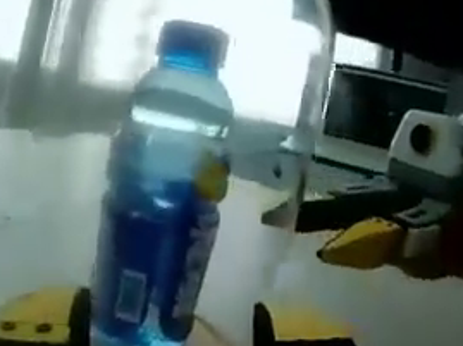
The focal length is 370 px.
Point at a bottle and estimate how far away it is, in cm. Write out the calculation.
Position in the image: (167, 154)
Edge pixels: (109, 183), (218, 201)
Size in the image = √((218 − 109)² + (201 − 183)²) = 110 px
True size ≈ 5.6 cm
Depth = focal length × true size / size in the image = 370 × 5.6 / 110 = 18.8 cm
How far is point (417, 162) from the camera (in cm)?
25.4
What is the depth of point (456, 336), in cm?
28.1
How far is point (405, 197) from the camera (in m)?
0.252
